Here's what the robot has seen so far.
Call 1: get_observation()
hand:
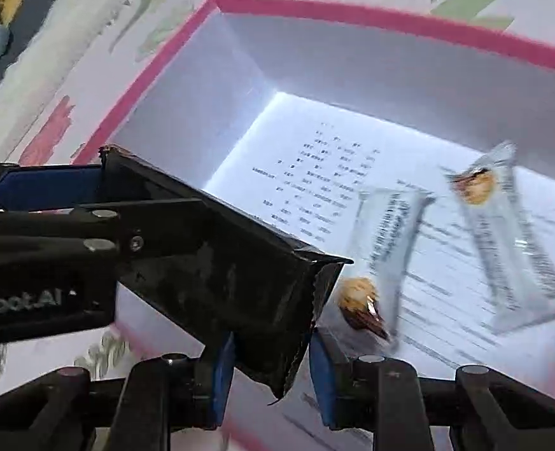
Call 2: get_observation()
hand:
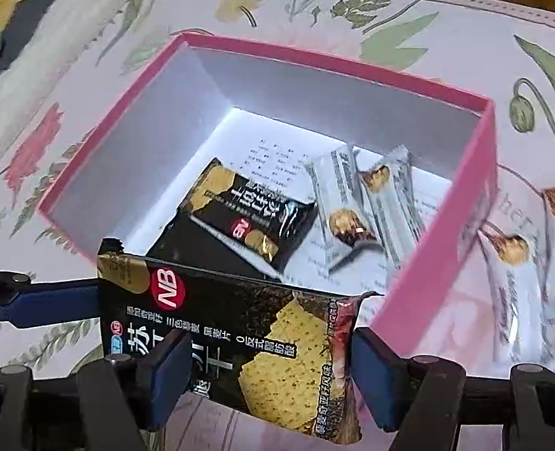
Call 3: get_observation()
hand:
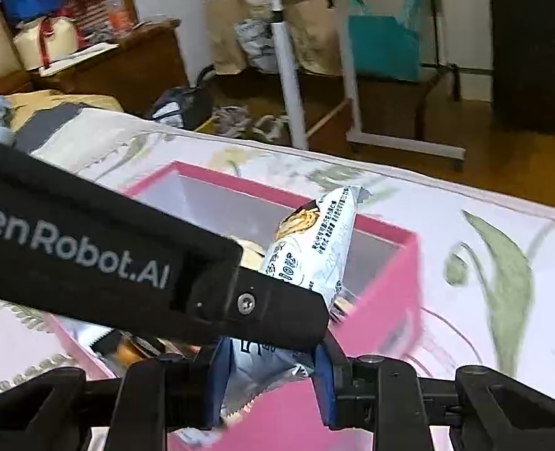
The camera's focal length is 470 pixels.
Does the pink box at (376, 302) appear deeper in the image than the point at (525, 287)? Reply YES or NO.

NO

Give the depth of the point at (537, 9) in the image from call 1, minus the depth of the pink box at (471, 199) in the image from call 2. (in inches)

1.8 inches

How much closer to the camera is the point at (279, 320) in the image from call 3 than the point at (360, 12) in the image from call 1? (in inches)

5.2 inches

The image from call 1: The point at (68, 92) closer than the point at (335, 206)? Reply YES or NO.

NO

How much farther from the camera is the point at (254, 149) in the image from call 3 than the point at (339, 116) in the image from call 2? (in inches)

12.7 inches

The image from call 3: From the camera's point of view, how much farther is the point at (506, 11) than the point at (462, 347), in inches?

34.3 inches

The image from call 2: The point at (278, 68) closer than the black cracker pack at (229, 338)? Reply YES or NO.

NO

